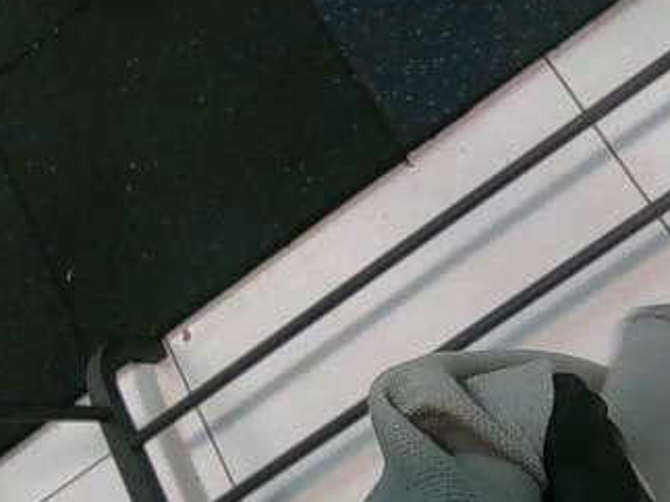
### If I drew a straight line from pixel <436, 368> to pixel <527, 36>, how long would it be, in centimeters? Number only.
82.7

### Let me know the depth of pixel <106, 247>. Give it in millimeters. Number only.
1028

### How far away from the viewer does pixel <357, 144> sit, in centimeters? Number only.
92.1

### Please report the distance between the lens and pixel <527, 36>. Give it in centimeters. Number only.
86.2

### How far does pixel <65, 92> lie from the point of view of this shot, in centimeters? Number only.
110.3

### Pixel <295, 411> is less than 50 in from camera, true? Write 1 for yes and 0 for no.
1

